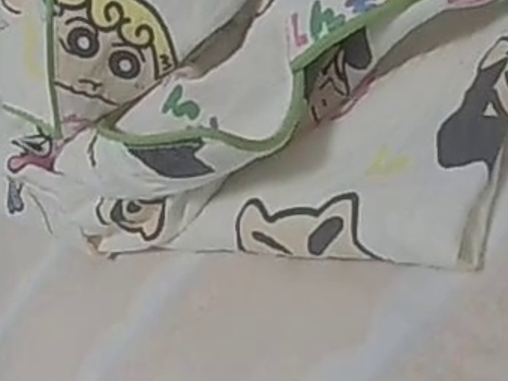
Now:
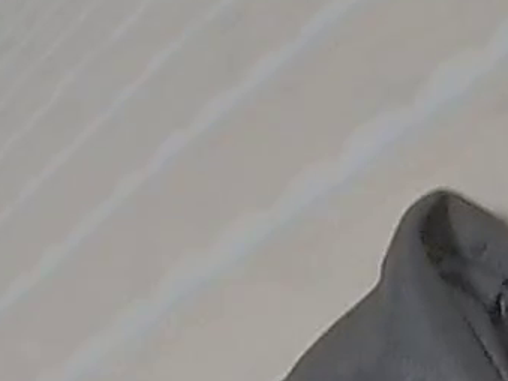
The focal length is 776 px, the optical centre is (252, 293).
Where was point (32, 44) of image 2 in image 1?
out of view
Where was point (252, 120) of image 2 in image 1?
out of view
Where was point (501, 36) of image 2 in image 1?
out of view
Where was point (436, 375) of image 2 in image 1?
out of view
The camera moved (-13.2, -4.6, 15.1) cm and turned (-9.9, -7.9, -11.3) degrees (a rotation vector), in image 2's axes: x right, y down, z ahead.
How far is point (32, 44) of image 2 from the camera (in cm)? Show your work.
Match in image 1: out of view, so can't triangulate
Depth by eye ≈ 57.9 cm
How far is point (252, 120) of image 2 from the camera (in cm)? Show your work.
Match in image 1: out of view, so can't triangulate
Depth by eye ≈ 28.9 cm
